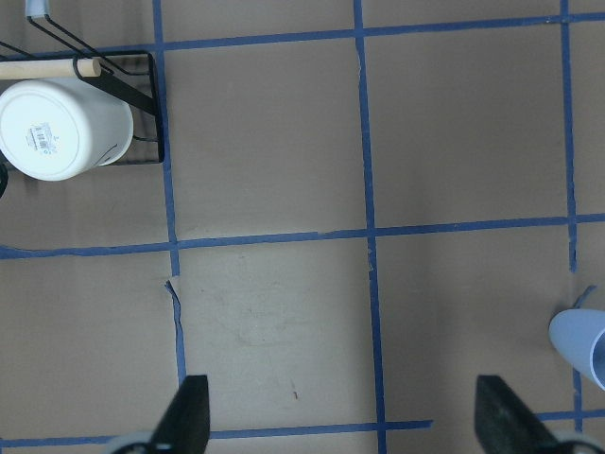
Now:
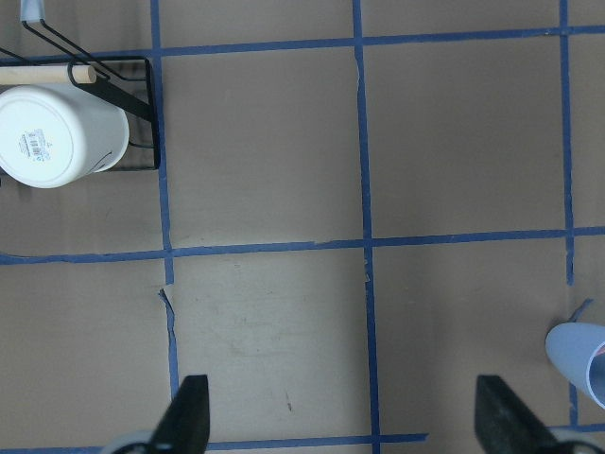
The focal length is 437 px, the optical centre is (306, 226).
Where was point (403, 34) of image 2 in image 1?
[403, 24]
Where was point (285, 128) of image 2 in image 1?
[287, 119]
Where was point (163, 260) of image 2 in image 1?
[168, 252]
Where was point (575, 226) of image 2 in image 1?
[577, 213]
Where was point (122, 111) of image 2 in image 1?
[126, 104]
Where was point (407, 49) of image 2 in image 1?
[408, 39]
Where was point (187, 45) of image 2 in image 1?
[189, 39]
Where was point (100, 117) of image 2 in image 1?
[105, 110]
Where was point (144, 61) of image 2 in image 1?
[147, 56]
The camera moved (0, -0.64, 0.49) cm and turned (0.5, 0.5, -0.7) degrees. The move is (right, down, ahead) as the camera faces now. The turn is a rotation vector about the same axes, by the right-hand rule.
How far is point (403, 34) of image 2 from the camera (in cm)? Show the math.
In image 1: (403, 24)
Lens distortion: small
With the camera's turn undone = (403, 24) rotated by (-0.5, -0.5, 0.7) degrees = (401, 30)
Disparity in y = 30 - 34 = -4 px, too small to triangulate
Estimated depth ≈ 51.3 cm
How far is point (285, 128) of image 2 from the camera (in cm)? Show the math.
In image 1: (287, 119)
Lens distortion: small
With the camera's turn undone = (287, 119) rotated by (-0.5, -0.5, 0.7) degrees = (285, 123)
Disparity in y = 123 - 128 = -5 px, too small to triangulate
Estimated depth ≈ 51.7 cm
